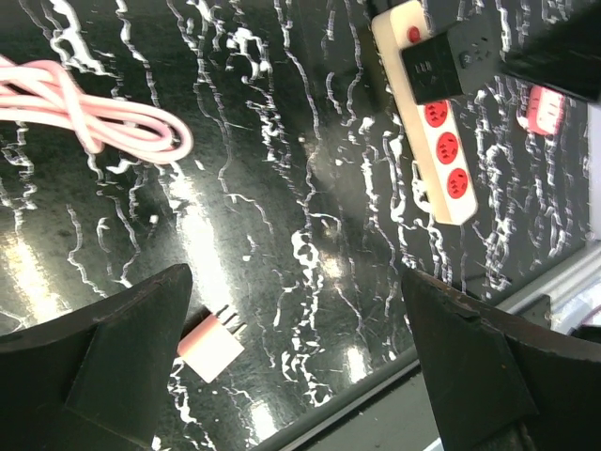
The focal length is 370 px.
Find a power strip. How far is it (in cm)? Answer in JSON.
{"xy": [430, 126], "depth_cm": 39.6}
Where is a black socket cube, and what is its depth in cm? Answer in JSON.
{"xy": [449, 65], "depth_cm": 32.3}
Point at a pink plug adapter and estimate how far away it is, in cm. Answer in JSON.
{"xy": [209, 348], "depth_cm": 31.2}
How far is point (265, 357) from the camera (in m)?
0.37
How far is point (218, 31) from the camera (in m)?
0.31
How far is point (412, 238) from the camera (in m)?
0.45
